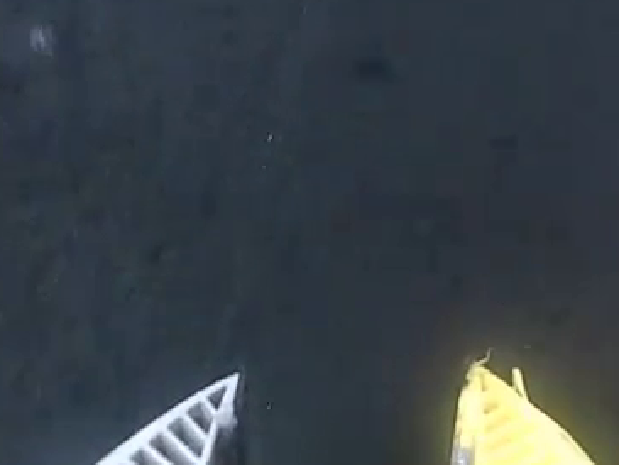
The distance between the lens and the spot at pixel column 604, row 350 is 20.8 cm.
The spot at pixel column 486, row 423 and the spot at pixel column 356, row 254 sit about 10.1 cm from each other.
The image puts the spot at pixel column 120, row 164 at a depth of 22.1 cm.
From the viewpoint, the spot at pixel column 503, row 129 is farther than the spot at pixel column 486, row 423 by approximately 12.1 cm.
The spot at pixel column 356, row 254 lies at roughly 21.5 cm from the camera.
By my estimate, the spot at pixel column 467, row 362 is 20.3 cm from the camera.
